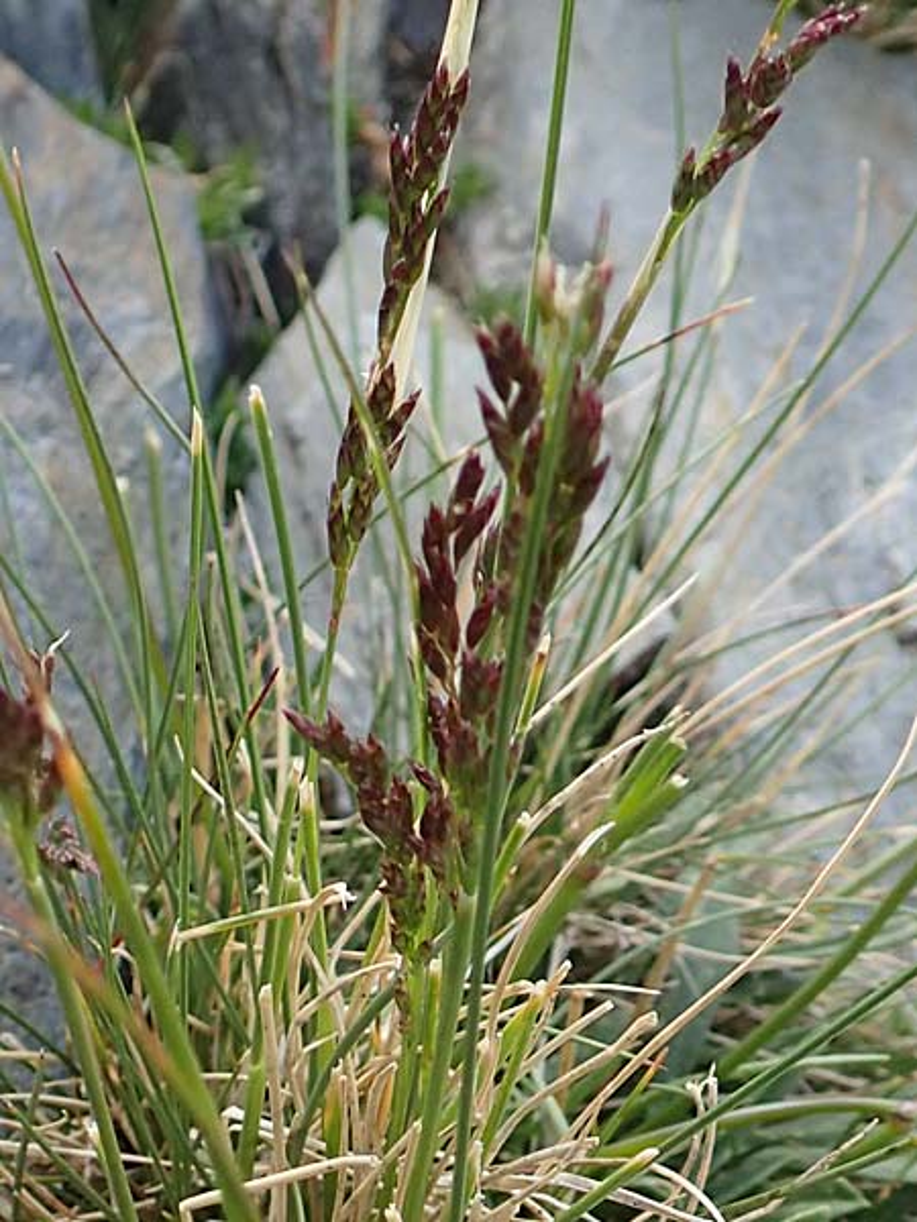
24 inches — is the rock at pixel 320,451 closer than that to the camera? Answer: yes
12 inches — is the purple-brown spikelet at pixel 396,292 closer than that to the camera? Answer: yes
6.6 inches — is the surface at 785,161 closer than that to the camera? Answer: no
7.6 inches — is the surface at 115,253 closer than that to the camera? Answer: no
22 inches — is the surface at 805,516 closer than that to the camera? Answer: yes
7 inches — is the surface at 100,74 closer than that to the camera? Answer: no
